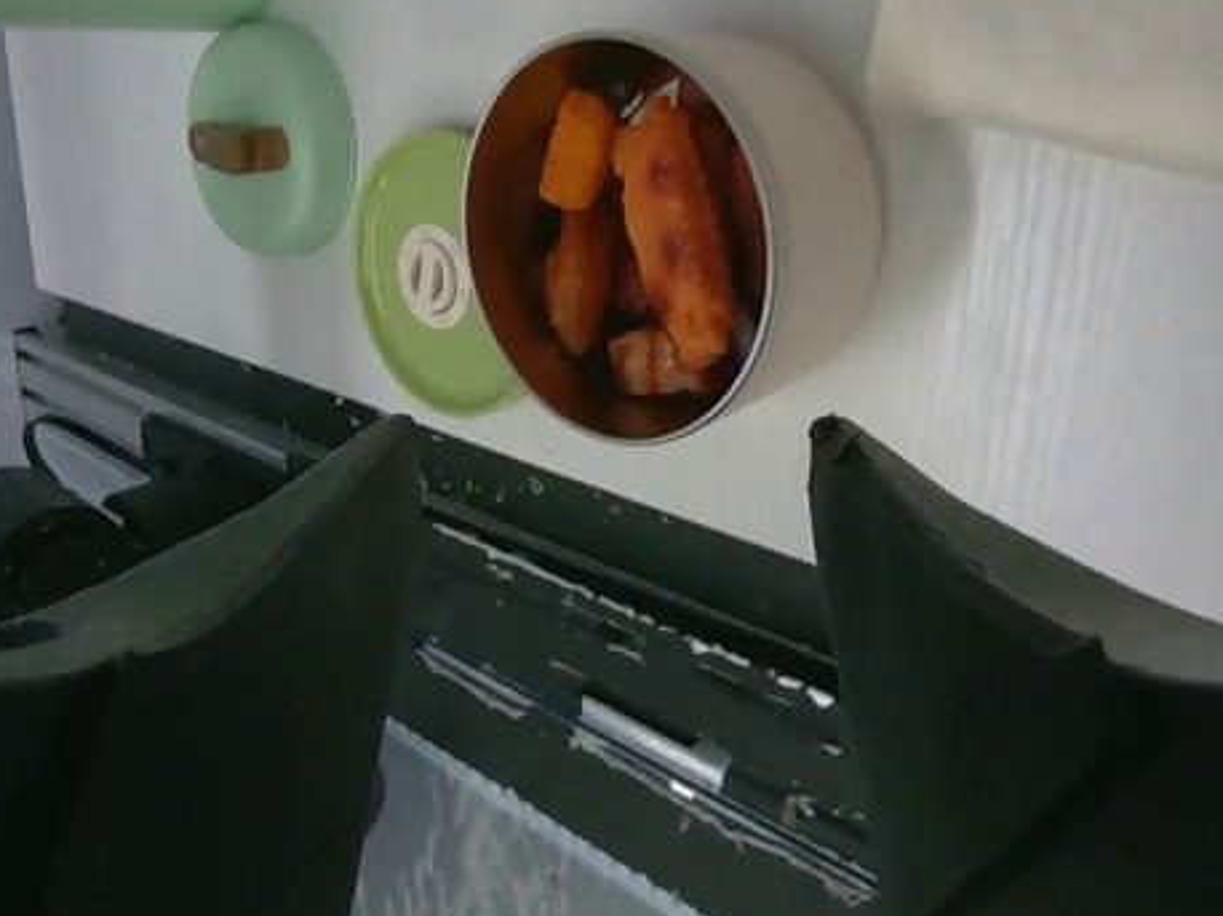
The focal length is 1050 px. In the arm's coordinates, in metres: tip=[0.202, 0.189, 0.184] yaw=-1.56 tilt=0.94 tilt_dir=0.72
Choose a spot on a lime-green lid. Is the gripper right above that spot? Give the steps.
Lime-green lid: pixel (431, 337)
Going straight down, the gripper lands at: (1045, 270)
Gap right in the image ≈ -0.240 m
Gap up in the image ≈ -0.056 m
Image right, in the arm's axes = (cos(yaw), sin(yaw)) = (cos(-1.56), sin(-1.56)) = (0.011, -1.000)
Image up, in the arm's axes = (-sin(yaw), cos(yaw)) = (1.000, 0.011)
Move = gap right × image right + gap up × image up = -0.240 × (0.011, -1.000) + (-0.056) × (1.000, 0.011) = (-0.059, 0.239) m
Target = tip + move = (0.202, 0.189) + (-0.059, 0.239) = (0.143, 0.428) m
Distance to move = √((-0.059)² + 0.239²) = 0.246 m
Lined up (within 0.02 m)? 0.246 ≥ 0.02, so no
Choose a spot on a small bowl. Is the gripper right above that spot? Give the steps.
Small bowl: pixel (805, 148)
Going straight down, the gripper lands at: (1045, 270)
Gap right in the image ≈ -0.050 m
Gap up in the image ≈ 0.032 m
Image right, in the arm's axes = (cos(yaw), sin(yaw)) = (cos(-1.56), sin(-1.56)) = (0.011, -1.000)
Image up, in the arm's axes = (-sin(yaw), cos(yaw)) = (1.000, 0.011)
Move = gap right × image right + gap up × image up = -0.050 × (0.011, -1.000) + 0.032 × (1.000, 0.011) = (0.031, 0.050) m
Target = tip + move = (0.202, 0.189) + (0.031, 0.050) = (0.233, 0.239) m
Distance to move = √(0.031² + 0.050²) = 0.059 m
Lined up (within 0.02 m)? 0.059 ≥ 0.02, so no
